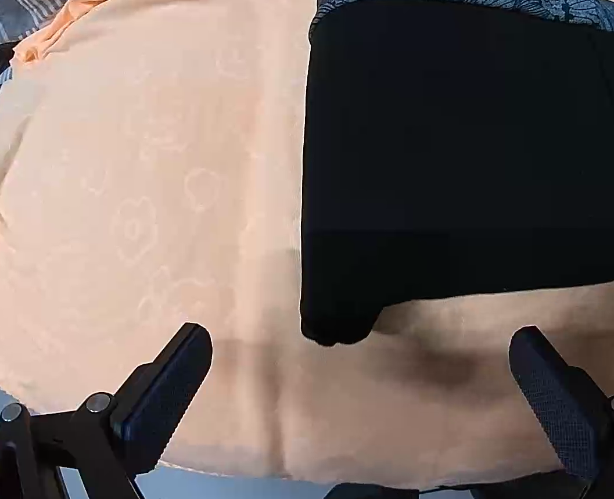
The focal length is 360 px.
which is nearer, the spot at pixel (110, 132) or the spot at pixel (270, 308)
the spot at pixel (270, 308)
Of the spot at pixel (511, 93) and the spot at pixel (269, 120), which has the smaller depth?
the spot at pixel (511, 93)
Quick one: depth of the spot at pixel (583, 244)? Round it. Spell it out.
thirteen centimetres
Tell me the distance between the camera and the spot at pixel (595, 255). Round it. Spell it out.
thirteen centimetres
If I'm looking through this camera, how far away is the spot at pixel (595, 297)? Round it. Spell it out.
eighteen centimetres
